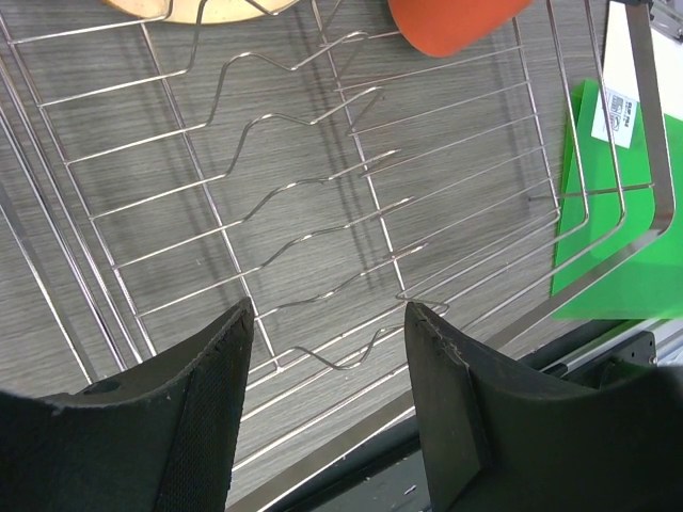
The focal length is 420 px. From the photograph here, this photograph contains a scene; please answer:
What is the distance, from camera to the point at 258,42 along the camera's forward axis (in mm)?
279

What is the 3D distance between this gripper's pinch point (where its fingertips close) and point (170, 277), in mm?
154

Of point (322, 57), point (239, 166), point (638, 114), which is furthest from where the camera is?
point (638, 114)

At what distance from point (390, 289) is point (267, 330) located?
0.105m

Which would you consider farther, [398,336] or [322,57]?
[398,336]

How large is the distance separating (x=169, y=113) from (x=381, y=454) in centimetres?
31.0

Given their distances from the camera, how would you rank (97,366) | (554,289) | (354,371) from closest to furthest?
1. (97,366)
2. (354,371)
3. (554,289)

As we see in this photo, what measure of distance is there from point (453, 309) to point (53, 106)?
321 mm

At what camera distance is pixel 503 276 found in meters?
0.399

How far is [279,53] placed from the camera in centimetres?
28.6

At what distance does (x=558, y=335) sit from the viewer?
1.457 ft

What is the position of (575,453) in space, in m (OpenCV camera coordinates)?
(0.029, 0.025, 0.052)

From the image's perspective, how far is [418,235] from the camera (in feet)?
1.147

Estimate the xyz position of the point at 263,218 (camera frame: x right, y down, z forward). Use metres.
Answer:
(-0.054, -0.028, 0.287)

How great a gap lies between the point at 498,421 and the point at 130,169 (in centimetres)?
24.9

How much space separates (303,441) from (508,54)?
15.04 inches

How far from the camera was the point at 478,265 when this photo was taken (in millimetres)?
383

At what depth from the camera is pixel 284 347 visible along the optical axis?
0.300 m

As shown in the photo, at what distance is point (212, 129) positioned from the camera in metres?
0.269

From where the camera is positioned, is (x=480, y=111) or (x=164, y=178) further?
(x=480, y=111)

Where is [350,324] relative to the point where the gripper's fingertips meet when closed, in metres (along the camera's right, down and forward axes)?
(0.010, 0.033, 0.174)

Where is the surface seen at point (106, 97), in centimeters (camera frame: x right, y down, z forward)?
(-13.7, -9.3, 24.0)

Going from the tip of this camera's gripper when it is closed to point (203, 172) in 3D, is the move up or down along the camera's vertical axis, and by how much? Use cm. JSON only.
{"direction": "up", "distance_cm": 7.3}

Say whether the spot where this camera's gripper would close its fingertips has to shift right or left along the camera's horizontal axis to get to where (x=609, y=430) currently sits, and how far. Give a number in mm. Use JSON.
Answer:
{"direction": "right", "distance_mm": 33}

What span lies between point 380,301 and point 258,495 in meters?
0.177

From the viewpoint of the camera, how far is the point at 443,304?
36.4 cm

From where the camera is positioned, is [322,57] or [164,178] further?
[322,57]
